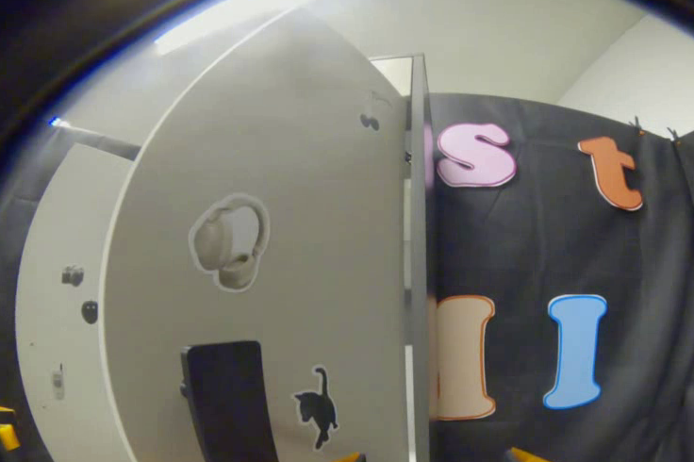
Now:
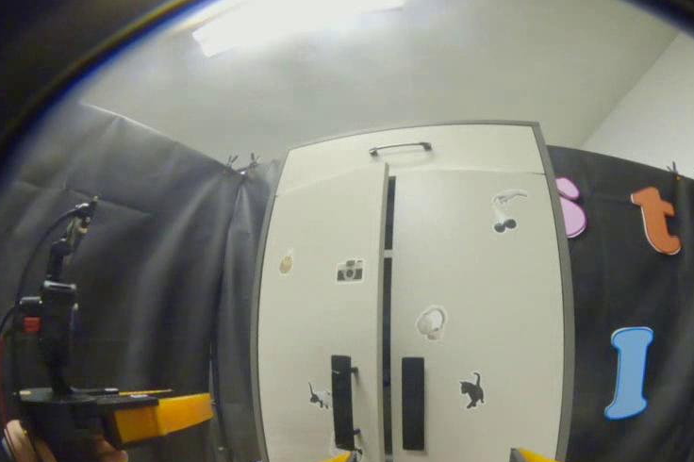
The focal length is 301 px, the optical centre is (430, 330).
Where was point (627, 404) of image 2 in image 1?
[574, 389]
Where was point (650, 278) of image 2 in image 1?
[601, 238]
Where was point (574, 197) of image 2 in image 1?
[502, 143]
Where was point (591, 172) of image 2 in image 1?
[529, 118]
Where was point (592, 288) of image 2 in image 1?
[523, 248]
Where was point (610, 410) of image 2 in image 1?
[551, 397]
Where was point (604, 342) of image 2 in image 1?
[539, 312]
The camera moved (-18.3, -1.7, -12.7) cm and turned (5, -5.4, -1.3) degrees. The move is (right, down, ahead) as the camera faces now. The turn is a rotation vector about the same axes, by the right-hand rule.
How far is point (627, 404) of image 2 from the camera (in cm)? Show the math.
Match in image 1: (574, 389)
Lens distortion: too large to triangulate
Depth by eye: about 74.1 cm
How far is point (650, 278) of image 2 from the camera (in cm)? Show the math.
Match in image 1: (601, 238)
Lens distortion: too large to triangulate
Depth by eye: about 73.2 cm
